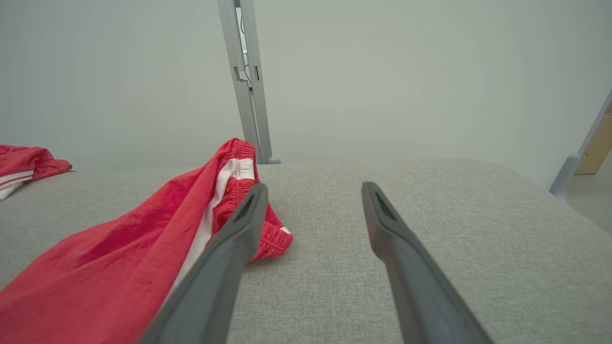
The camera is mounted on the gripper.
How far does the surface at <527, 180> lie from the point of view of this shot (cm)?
Roughly 37.7cm.
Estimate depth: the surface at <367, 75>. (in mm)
Looks like 609mm.
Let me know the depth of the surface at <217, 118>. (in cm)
It's roughly 67.7cm from the lens.
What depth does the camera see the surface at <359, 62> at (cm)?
Roughly 59.3cm from the viewpoint.
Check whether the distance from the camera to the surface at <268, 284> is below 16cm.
no
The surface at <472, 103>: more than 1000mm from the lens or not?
no
